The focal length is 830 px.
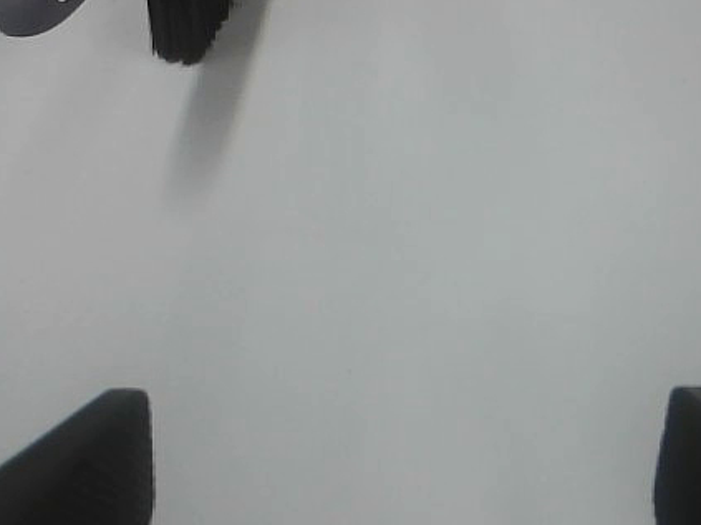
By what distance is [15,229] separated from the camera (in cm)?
45.2

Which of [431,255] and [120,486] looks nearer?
[120,486]

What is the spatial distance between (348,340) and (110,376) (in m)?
0.11

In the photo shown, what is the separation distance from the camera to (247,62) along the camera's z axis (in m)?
0.52

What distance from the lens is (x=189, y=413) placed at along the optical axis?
379 millimetres

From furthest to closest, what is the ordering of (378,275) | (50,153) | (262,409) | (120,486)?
(50,153), (378,275), (262,409), (120,486)

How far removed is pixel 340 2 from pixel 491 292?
0.25m

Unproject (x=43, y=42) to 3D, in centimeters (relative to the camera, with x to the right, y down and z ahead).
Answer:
(-19.5, -14.1, 54.3)

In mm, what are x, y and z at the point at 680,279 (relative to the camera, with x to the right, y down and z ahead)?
(160, 8, 395)

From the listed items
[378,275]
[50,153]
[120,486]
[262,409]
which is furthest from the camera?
[50,153]

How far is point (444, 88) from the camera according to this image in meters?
0.49

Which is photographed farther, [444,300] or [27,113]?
[27,113]

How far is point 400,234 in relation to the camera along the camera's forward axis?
427 mm

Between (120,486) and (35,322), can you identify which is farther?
(35,322)

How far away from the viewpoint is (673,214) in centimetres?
41.9

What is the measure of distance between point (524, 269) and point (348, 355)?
97 millimetres

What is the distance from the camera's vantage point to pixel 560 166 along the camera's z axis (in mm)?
444

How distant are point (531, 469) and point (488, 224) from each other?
13.2 cm

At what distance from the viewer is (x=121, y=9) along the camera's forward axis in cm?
55.8

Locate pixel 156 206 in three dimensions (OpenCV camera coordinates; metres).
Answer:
(-0.104, -0.030, 0.453)

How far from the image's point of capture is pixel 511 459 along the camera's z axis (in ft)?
1.15

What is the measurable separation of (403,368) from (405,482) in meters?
0.05

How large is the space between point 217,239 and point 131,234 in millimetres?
46
